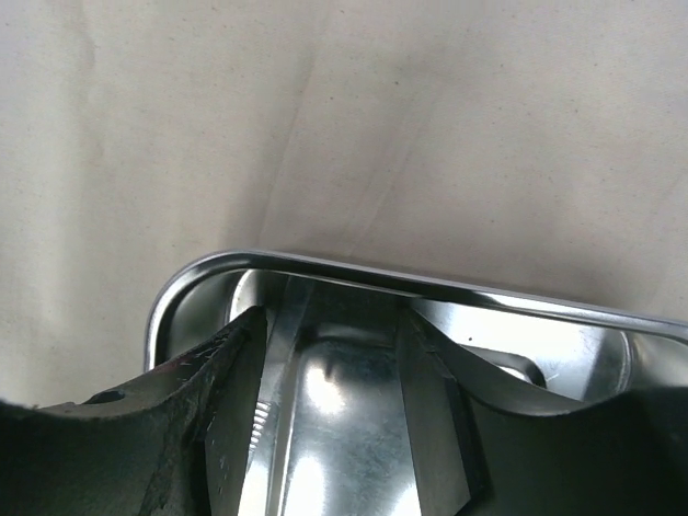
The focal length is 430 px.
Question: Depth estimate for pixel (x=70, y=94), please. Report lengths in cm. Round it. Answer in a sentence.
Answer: Pixel (x=70, y=94) lies at roughly 15 cm from the camera.

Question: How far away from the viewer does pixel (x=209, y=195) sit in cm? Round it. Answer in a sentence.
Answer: In camera coordinates, pixel (x=209, y=195) has a depth of 15 cm.

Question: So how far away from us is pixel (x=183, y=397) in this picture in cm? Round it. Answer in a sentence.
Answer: The camera sees pixel (x=183, y=397) at a depth of 7 cm.

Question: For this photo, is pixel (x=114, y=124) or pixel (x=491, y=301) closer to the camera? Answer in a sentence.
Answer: Checking pixel (x=114, y=124) against pixel (x=491, y=301), the one with less depth is pixel (x=491, y=301).

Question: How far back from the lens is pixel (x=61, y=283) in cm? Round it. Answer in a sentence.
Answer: The camera sees pixel (x=61, y=283) at a depth of 16 cm.

